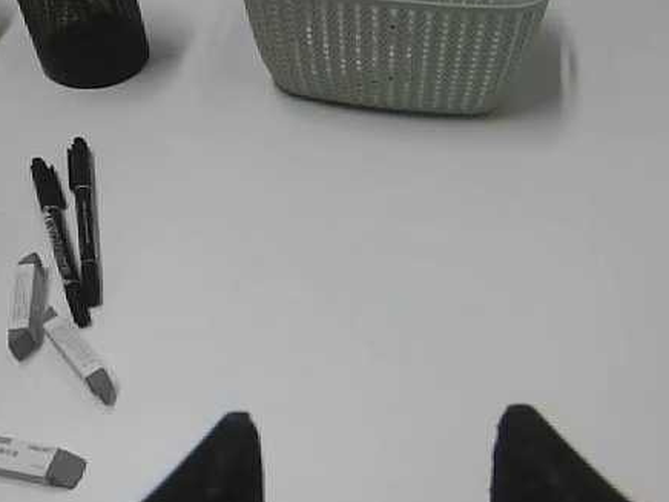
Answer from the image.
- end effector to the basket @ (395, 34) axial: 39.4cm
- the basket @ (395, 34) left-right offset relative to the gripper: 1.5cm to the right
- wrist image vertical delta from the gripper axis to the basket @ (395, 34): 3.7cm up
